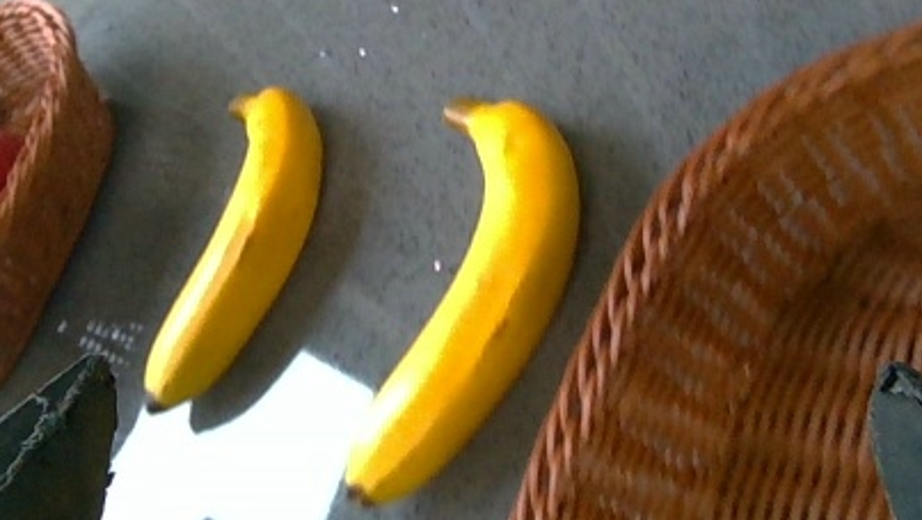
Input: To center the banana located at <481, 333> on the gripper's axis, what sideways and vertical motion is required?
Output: Right 2 cm, then down 16 cm.
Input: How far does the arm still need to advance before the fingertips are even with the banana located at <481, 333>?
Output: Around 20 cm.
